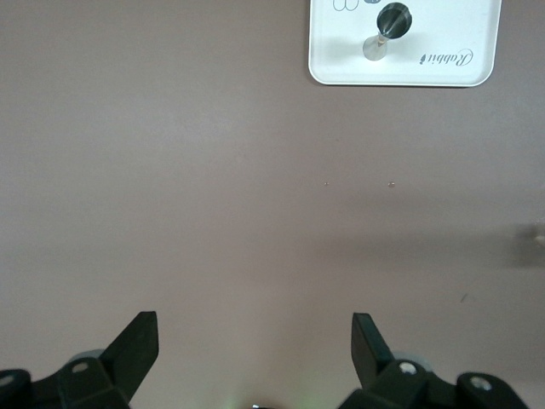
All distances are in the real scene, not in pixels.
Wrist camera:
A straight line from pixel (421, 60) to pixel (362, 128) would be 14.7cm long.
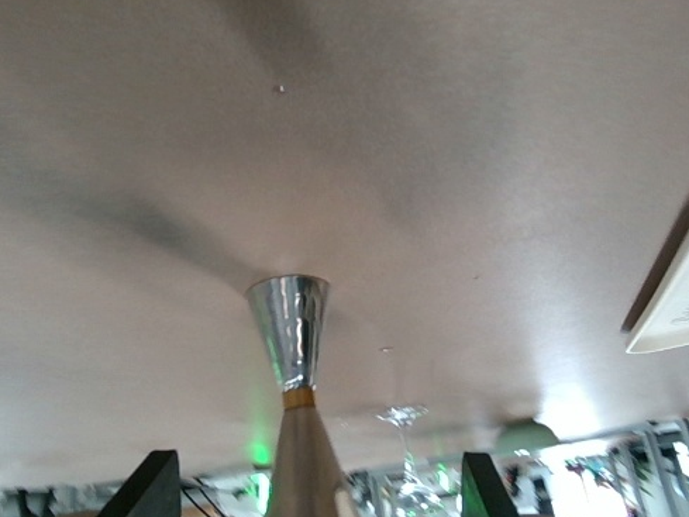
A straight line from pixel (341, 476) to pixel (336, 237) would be 10.1cm long.
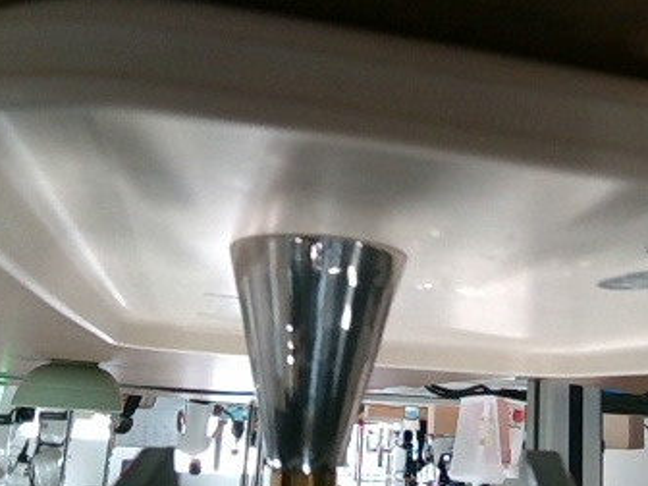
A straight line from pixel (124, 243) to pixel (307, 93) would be 12.1cm long.
